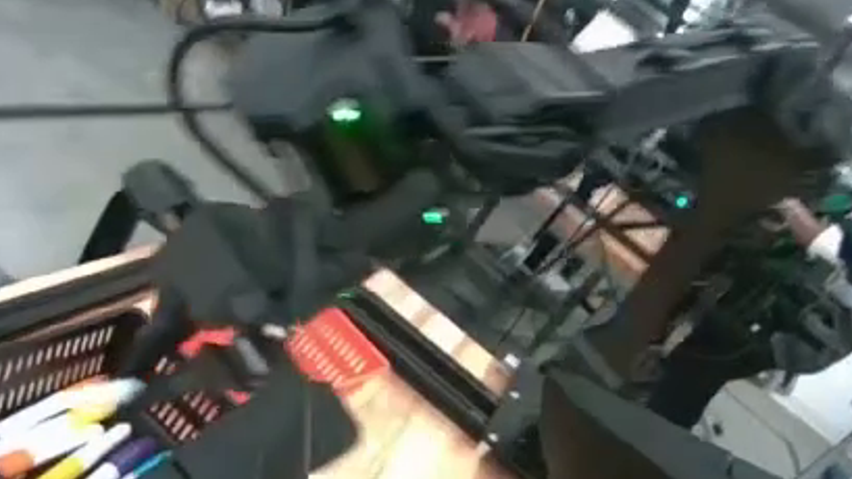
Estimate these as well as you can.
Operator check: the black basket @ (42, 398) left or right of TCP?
Left
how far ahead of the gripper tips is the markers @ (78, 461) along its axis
About 9.1 inches
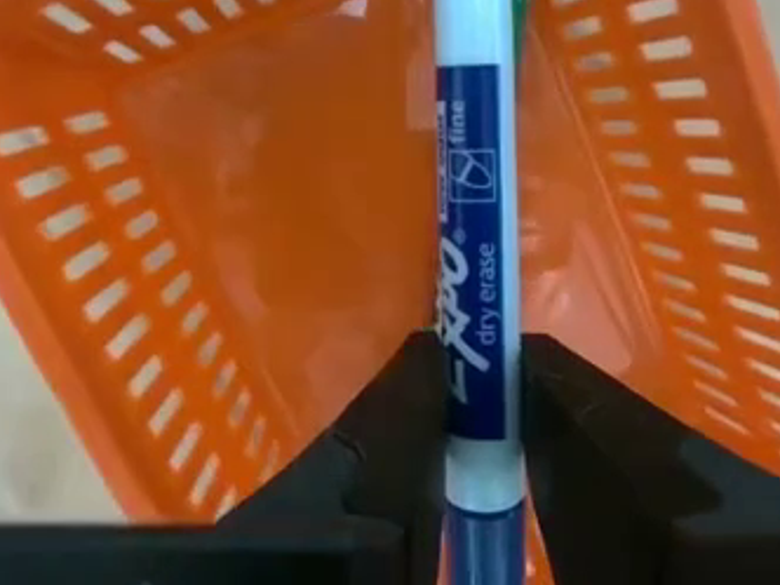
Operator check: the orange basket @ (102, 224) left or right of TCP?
Left
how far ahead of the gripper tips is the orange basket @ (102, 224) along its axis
About 1.0 inches
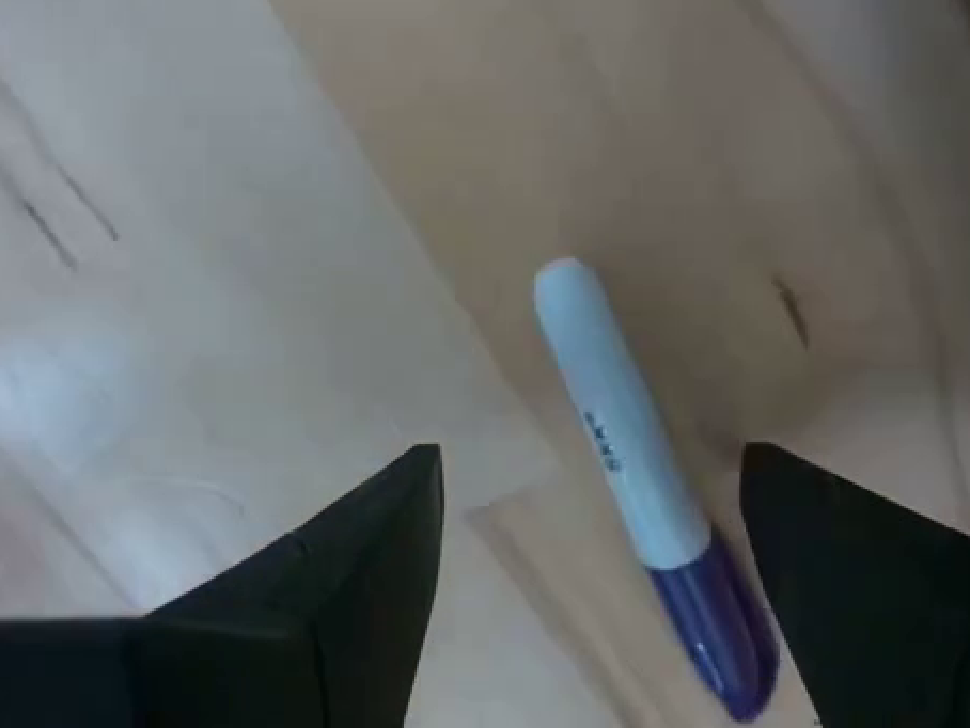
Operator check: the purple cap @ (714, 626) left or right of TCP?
Right
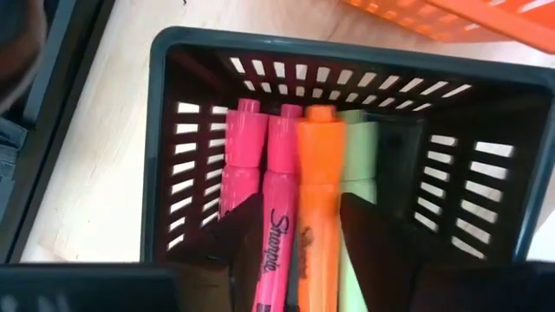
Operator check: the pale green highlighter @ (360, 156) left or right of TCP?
Right
